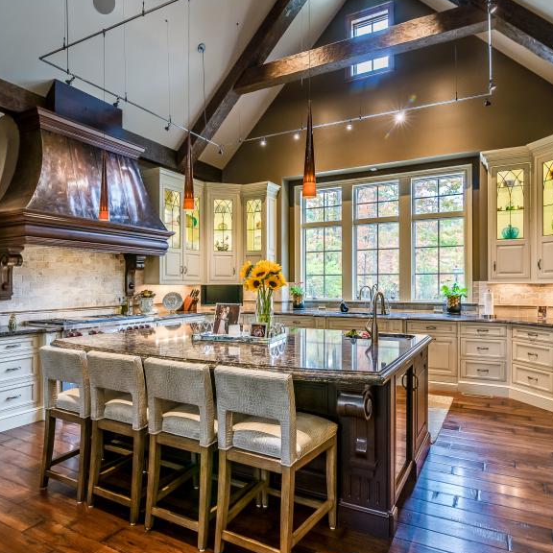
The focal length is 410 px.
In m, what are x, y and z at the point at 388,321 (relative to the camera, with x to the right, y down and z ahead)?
(1.51, 0.60, 5.48)

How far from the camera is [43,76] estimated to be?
15.0 feet

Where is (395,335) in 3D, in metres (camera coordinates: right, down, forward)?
(0.95, 0.48, 3.27)

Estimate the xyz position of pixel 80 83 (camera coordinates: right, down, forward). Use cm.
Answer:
(-235, -232, 491)

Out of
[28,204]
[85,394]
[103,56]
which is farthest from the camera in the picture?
[103,56]

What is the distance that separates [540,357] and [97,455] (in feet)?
14.6

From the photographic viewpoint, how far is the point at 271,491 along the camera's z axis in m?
2.49

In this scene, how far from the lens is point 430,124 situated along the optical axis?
229 inches

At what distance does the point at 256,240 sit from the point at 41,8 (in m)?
3.99

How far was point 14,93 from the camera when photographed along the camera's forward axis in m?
4.43

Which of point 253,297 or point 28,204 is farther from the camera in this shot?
point 253,297

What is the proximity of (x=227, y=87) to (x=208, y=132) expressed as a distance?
0.70 m

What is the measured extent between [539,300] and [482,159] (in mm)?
1955

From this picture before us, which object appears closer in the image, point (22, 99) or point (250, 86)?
point (22, 99)

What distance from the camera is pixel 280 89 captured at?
7.01 m

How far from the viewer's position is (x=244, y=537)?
2.04 metres

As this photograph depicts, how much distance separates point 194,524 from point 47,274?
388 centimetres

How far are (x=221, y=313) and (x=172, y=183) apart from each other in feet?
12.0

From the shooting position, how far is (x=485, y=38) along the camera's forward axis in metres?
5.44

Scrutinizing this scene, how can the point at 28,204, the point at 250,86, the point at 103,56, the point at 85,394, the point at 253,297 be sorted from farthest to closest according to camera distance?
the point at 253,297, the point at 250,86, the point at 103,56, the point at 28,204, the point at 85,394

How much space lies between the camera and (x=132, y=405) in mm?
2458

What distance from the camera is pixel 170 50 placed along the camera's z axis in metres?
5.35

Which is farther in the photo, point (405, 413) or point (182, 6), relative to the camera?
point (182, 6)
